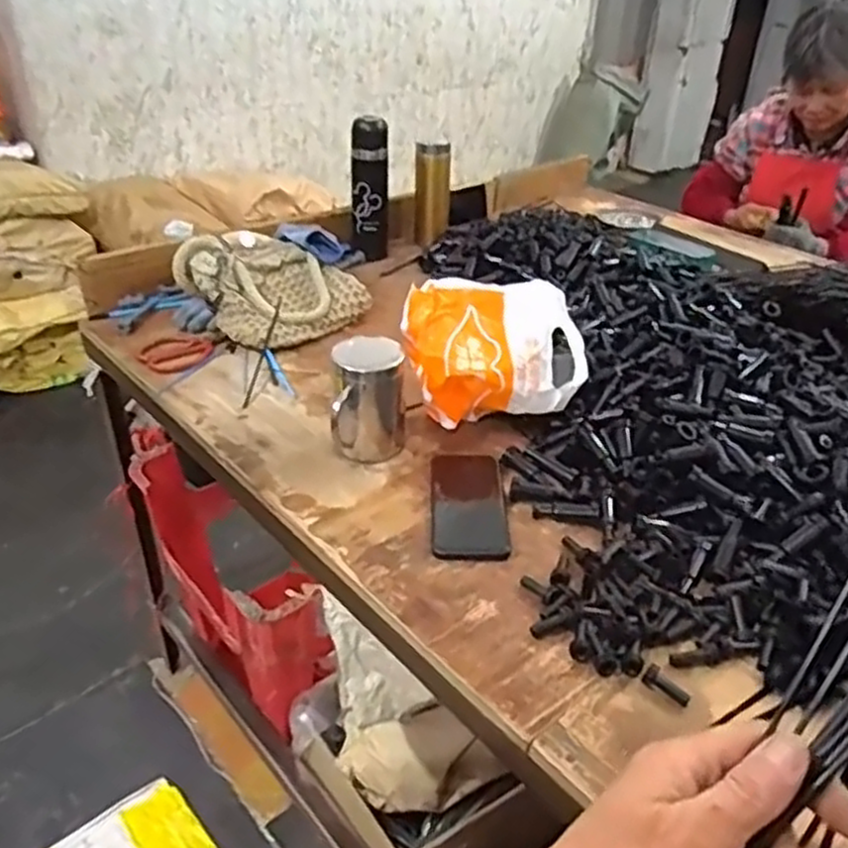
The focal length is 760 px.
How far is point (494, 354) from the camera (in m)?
0.821
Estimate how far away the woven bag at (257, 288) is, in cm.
111.5
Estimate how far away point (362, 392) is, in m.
0.788
